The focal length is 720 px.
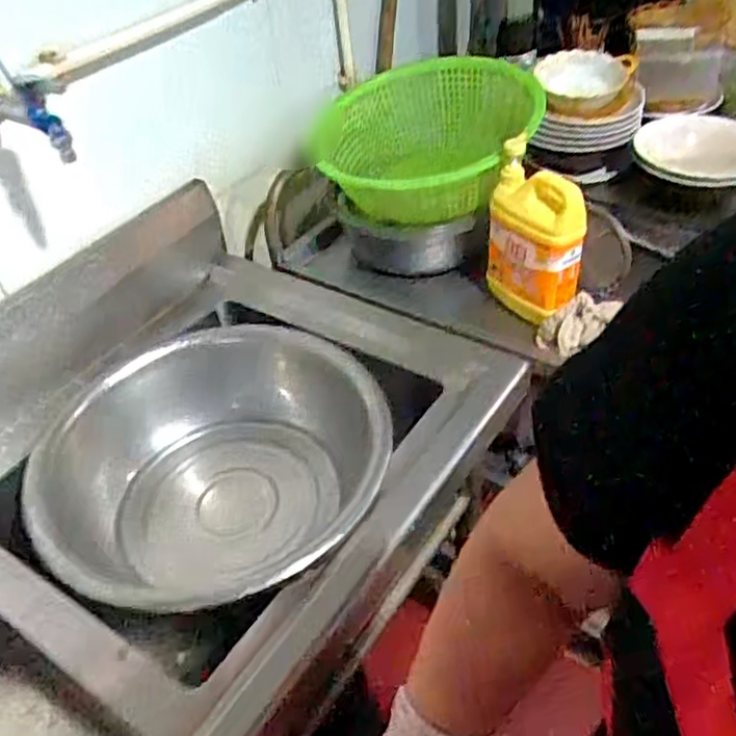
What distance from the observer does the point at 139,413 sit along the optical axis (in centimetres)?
109.4

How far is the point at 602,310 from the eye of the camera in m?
1.06

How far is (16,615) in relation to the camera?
788 millimetres

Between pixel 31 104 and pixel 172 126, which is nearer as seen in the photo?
pixel 31 104

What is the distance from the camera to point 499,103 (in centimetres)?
130.6

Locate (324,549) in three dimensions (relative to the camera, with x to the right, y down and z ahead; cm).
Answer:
(-4.9, 20.5, 81.4)

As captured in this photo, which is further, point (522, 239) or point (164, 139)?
point (164, 139)

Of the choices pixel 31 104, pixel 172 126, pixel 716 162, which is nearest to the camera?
pixel 31 104

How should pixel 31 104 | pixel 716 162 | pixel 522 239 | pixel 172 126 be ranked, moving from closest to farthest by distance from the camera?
pixel 31 104 → pixel 522 239 → pixel 172 126 → pixel 716 162

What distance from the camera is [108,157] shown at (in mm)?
1175

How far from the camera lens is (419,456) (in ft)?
2.96

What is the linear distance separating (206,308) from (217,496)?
1.106ft

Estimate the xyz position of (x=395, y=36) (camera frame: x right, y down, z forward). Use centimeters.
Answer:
(5.7, -68.5, 149.3)

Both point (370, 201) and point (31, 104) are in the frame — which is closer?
point (31, 104)

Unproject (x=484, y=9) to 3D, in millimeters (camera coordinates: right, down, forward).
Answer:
(269, -824, 1661)

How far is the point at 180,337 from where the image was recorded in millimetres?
1107

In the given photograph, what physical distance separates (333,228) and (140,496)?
1.851 feet

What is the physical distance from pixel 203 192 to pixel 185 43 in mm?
236

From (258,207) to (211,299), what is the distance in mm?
193

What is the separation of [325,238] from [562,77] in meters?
0.48

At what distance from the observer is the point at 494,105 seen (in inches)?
51.08

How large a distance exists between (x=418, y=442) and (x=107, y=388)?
0.48m

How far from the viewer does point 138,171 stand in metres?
1.26
